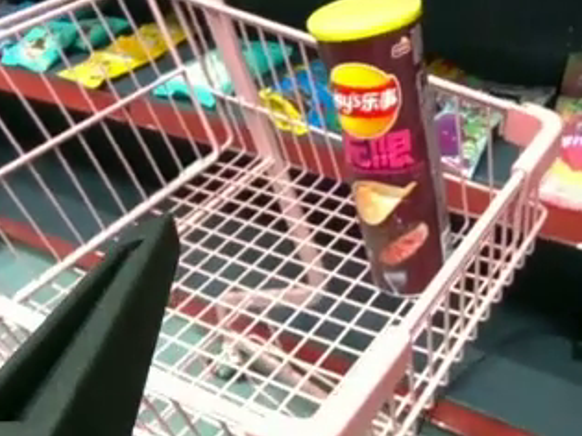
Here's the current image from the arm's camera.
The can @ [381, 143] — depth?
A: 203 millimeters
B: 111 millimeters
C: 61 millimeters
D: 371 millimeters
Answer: D
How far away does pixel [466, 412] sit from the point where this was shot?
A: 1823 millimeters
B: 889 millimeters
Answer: B
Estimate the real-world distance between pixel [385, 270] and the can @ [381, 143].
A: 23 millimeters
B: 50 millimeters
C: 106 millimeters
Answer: C
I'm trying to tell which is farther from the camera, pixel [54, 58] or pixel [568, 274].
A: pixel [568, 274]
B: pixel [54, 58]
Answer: B
